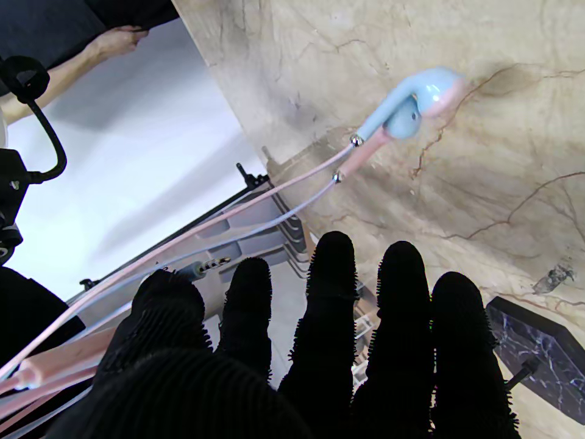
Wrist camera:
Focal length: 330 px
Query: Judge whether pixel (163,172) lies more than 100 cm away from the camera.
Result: yes
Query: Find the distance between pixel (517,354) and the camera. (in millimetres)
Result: ~232 mm
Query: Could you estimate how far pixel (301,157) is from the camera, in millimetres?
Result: ~501 mm
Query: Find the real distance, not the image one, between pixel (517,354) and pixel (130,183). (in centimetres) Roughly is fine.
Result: ~158 cm
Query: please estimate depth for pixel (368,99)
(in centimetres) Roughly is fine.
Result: ~24 cm
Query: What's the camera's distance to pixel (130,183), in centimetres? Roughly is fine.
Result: ~152 cm
